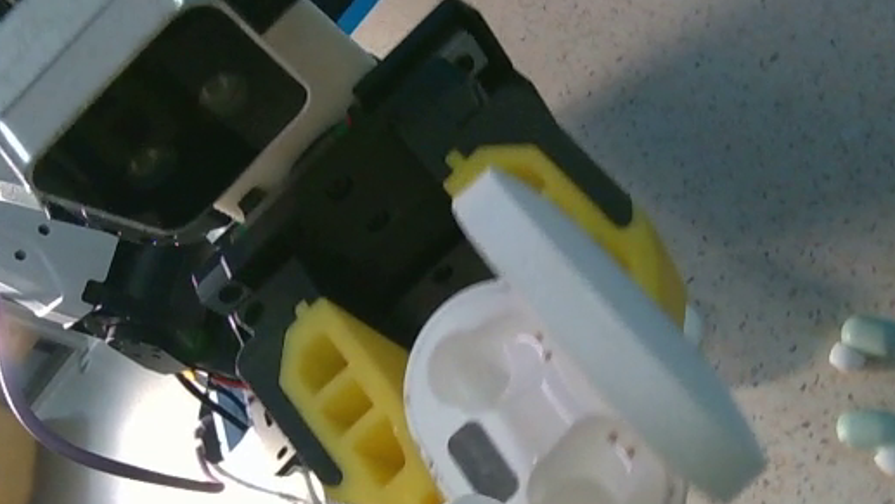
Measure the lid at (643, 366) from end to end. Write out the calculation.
True size ≈ 5.3 cm
Opposite edges: (473, 184), (750, 480)
Apparent size = sqrt((750 - 473)^2 + (480 - 184)^2) = 405 px
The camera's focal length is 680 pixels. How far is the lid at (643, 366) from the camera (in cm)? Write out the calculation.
Distance from the camera = focal length * true size / apparent size = 680 * 5.3 / 405 = 8.9 cm
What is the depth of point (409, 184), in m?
0.167
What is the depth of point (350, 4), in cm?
69.4
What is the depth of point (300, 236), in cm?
16.1
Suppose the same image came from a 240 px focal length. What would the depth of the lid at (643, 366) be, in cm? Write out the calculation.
Distance from the camera = focal length * true size / apparent size = 240 * 5.3 / 405 = 3.1 cm
